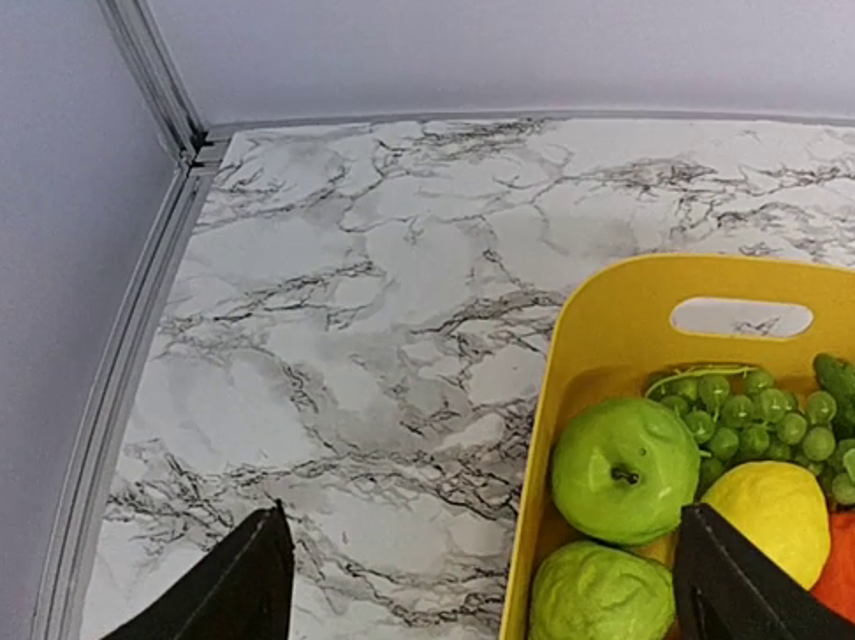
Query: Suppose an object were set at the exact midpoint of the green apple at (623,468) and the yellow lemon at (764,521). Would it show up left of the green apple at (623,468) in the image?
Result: no
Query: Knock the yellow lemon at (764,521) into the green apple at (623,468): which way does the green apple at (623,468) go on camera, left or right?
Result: left
